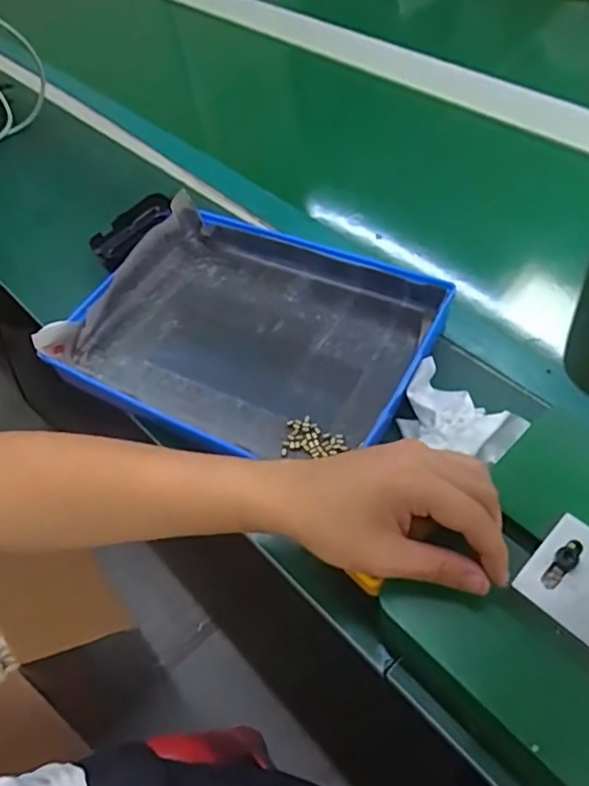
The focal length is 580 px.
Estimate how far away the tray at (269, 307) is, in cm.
54.2
